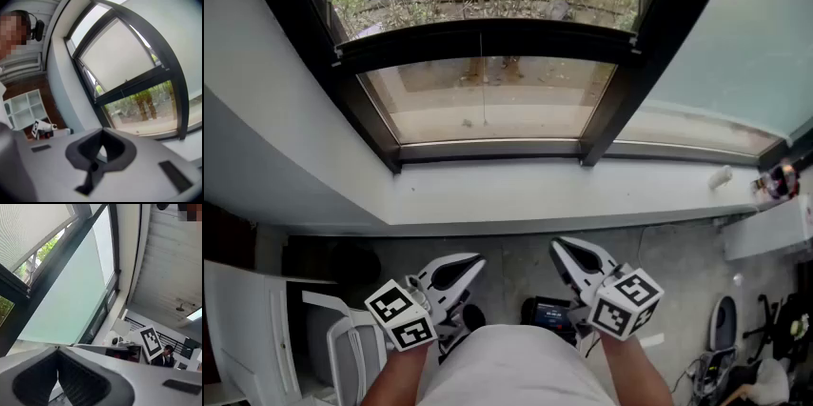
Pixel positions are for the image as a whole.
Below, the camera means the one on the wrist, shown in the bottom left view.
Between pixel column 149, row 315 and pixel column 73, row 307, which is further from where the shot was taken?

Comparing pixel column 73, row 307 with pixel column 149, row 315, the object at greater depth is pixel column 149, row 315.

For my depth test, please say which of pixel column 48, row 269 and pixel column 6, row 277 is the farther object.

Of the two, pixel column 48, row 269 and pixel column 6, row 277, the farther is pixel column 48, row 269.

For the log: distance between pixel column 116, row 318 and pixel column 103, row 215? (in centimeters)

Taking depth into account, pixel column 116, row 318 and pixel column 103, row 215 are 255 cm apart.

Taking depth into account, what's the distance between pixel column 86, row 287 and pixel column 6, row 277? (in centimeters)

The distance of pixel column 86, row 287 from pixel column 6, row 277 is about 119 cm.

Tell which is farther away: pixel column 116, row 318 or pixel column 103, row 215.

Looking at pixel column 116, row 318 and pixel column 103, row 215, the one further back is pixel column 116, row 318.

how far away is pixel column 86, row 287 from the camera in this shot
(in centimeters)

From the viewpoint of this photo, pixel column 86, row 287 is 159 cm away.

What's the distance between pixel column 48, row 269 and pixel column 73, row 307? (in centimeters)

Between pixel column 48, row 269 and pixel column 73, row 307, the distance is 87 cm.

